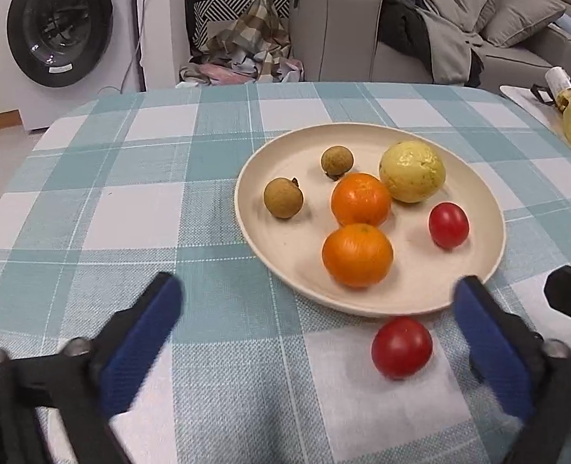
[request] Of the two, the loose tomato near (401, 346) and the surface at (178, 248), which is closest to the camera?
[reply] the loose tomato near (401, 346)
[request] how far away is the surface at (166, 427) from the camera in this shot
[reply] 6.8 in
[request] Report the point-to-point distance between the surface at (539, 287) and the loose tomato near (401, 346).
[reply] 6.5 in
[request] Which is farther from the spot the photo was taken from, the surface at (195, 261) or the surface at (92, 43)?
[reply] the surface at (92, 43)
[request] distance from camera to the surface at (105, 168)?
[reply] 13.4 in
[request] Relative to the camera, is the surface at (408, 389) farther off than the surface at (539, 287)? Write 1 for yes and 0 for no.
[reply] 0
